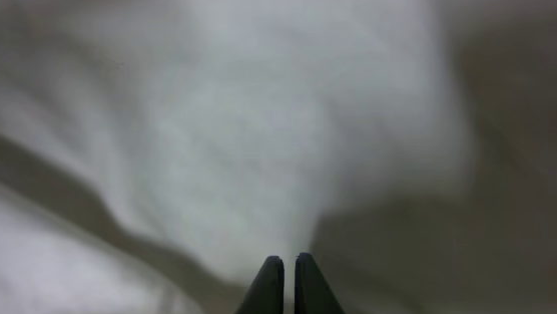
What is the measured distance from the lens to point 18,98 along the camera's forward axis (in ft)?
0.490

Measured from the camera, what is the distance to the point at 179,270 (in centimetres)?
12.7

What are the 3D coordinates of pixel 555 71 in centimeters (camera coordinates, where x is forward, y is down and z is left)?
(11.3, -3.1, -10.0)

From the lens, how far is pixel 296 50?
0.130 metres

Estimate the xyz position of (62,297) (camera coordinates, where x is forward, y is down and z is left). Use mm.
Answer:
(133, 57, 88)

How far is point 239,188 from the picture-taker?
0.127 meters

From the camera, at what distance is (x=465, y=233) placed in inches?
4.39

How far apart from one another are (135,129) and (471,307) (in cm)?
14.4

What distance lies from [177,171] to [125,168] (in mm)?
23

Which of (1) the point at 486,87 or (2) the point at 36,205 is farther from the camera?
(2) the point at 36,205

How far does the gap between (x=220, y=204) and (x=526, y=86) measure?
0.398 ft

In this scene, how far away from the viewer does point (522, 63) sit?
0.378 feet

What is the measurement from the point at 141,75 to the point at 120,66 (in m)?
0.011

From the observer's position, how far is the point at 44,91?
14.8 cm

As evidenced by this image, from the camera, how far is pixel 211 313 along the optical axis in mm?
123

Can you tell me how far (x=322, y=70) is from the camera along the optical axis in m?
0.128

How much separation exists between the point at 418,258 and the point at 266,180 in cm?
6.2

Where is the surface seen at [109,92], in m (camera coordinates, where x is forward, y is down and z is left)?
(0.142, -0.028, 0.073)

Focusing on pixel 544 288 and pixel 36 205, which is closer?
pixel 544 288

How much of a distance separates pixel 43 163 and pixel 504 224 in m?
0.185
